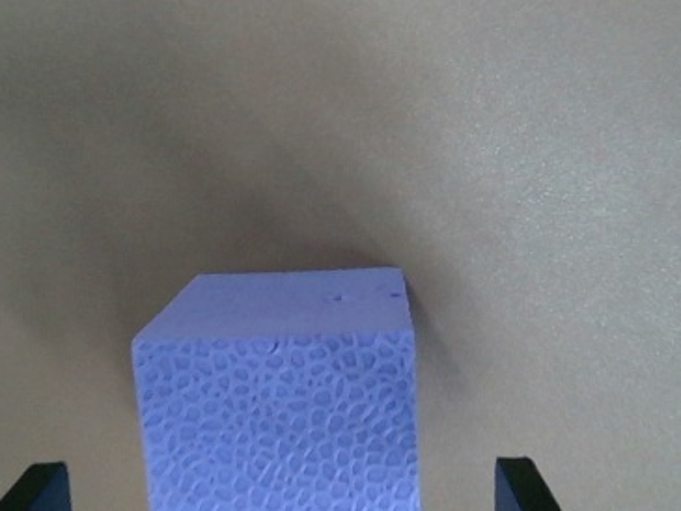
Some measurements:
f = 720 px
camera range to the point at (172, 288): 20.8 centimeters
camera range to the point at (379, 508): 15.7 centimeters
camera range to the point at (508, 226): 19.9 centimeters
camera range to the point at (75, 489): 22.3 centimeters
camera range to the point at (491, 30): 18.8 centimeters
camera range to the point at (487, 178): 19.7 centimeters
